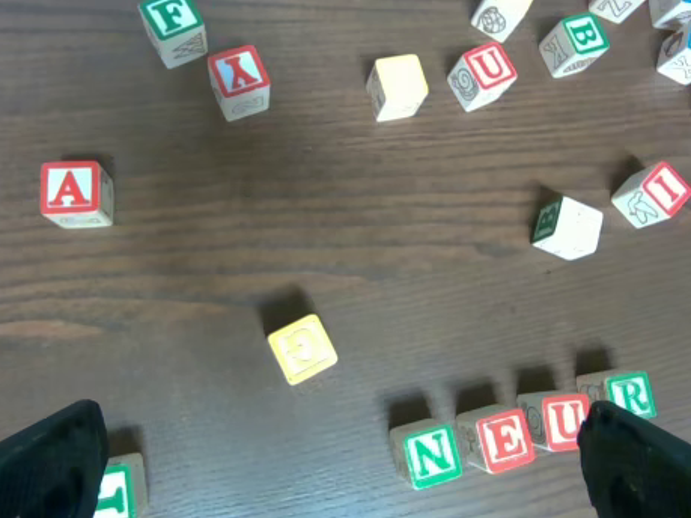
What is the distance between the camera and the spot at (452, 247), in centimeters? Looking through the camera, the spot at (452, 247) is about 33.0 centimeters away.
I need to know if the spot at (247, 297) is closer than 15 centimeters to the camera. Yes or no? no
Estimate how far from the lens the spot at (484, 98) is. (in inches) The z-distance from the camera to the spot at (484, 98) is 13.3 inches.
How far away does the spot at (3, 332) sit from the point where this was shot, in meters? The spot at (3, 332) is at a depth of 0.271 meters.
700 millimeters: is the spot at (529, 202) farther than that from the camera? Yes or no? no
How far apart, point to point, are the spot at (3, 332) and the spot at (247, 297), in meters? As the crow flies, the spot at (3, 332) to the spot at (247, 297) is 0.137 meters.
